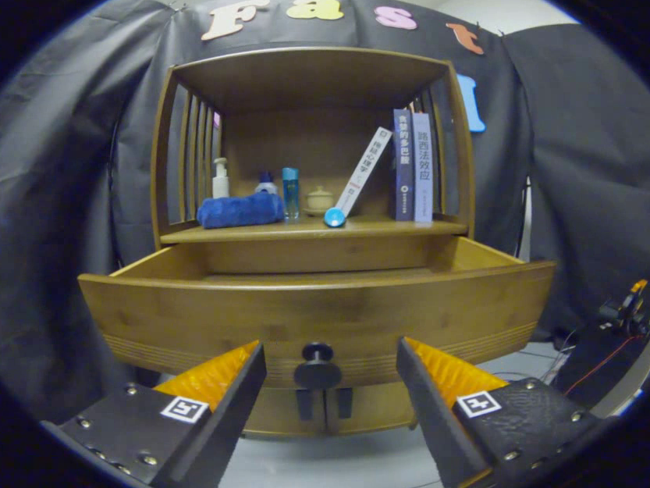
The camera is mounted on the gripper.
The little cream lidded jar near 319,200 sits 602 mm from the camera.
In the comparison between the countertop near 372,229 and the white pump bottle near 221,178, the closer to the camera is the countertop.
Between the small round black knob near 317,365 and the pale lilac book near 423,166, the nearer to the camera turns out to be the small round black knob.
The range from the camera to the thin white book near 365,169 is 526 mm.
